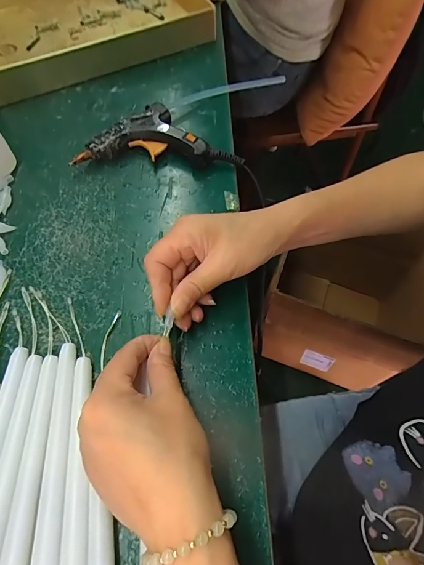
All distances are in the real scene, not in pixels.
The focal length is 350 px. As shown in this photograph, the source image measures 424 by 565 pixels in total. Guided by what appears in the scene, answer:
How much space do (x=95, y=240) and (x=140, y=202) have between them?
6.0cm

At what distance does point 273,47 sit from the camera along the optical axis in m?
0.785

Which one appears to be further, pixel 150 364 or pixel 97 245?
pixel 97 245

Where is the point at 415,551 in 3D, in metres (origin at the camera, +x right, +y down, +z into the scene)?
(0.180, 0.239, 0.308)

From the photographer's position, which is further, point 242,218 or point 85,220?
point 85,220

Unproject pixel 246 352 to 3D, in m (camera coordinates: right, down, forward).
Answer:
(0.027, 0.056, 0.276)

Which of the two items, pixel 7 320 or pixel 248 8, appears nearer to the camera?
pixel 7 320

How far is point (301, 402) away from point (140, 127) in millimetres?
395

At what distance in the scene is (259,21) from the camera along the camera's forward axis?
0.744 meters

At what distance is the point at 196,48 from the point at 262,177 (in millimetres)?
845

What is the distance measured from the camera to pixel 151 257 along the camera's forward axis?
0.252 metres

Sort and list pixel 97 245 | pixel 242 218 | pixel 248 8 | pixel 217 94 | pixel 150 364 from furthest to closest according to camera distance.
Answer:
pixel 248 8 > pixel 217 94 > pixel 97 245 > pixel 242 218 > pixel 150 364

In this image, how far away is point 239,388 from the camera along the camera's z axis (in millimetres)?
261

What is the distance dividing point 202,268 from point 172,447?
12.5 cm

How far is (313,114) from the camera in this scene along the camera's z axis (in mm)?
896

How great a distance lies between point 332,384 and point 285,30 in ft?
3.010

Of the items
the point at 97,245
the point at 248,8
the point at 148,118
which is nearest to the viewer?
the point at 97,245

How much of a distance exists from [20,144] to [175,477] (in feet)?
1.277

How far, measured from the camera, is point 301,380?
3.437 feet

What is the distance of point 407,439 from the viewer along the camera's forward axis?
325 mm

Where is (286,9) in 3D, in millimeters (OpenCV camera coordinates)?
(153, -564, 718)

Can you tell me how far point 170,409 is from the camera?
0.631 ft

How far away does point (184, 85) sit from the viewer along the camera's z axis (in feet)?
1.475
